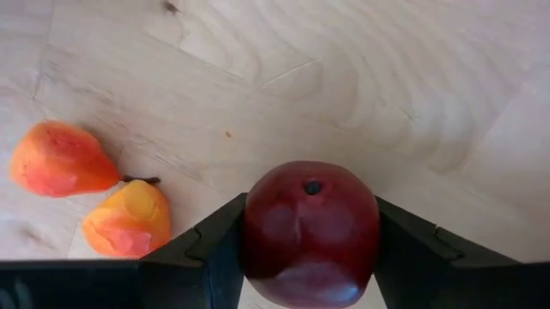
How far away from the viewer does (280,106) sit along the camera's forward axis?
10.5cm

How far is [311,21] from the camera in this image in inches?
3.78

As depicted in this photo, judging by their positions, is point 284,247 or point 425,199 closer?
point 284,247

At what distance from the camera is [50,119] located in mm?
122

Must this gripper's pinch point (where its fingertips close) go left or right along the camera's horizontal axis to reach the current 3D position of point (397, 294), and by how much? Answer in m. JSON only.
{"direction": "right", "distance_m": 0.023}

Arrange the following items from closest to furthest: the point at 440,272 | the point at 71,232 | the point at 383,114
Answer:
the point at 440,272 → the point at 383,114 → the point at 71,232

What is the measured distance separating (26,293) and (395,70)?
10.6 cm

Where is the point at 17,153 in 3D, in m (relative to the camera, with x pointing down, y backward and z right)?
(-0.001, -0.097, -0.092)

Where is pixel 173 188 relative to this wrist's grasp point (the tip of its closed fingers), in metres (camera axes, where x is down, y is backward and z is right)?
(-0.004, -0.012, -0.055)

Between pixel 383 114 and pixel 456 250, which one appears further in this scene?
pixel 383 114

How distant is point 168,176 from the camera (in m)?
0.12

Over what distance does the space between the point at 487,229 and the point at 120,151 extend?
15.2 cm

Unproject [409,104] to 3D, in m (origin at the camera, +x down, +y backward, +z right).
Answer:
(-0.018, -0.097, 0.047)

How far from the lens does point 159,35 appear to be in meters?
0.11

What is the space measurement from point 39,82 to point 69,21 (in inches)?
1.23

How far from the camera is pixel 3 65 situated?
4.71 inches

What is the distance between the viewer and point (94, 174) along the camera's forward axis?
10.7 cm

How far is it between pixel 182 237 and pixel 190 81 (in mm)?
65

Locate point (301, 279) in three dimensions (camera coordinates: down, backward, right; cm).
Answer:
(3.3, -7.4, 0.7)

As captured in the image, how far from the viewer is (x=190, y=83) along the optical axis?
0.11 m

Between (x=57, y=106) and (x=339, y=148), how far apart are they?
0.12 meters

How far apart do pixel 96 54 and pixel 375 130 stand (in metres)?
0.12

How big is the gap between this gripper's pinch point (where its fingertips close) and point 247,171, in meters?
0.03

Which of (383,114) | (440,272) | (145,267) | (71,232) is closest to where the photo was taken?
(145,267)

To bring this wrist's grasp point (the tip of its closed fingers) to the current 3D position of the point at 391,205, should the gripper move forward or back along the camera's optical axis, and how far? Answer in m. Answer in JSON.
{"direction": "back", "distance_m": 0.020}

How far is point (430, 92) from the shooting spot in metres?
0.10

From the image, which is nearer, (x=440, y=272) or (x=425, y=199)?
(x=440, y=272)
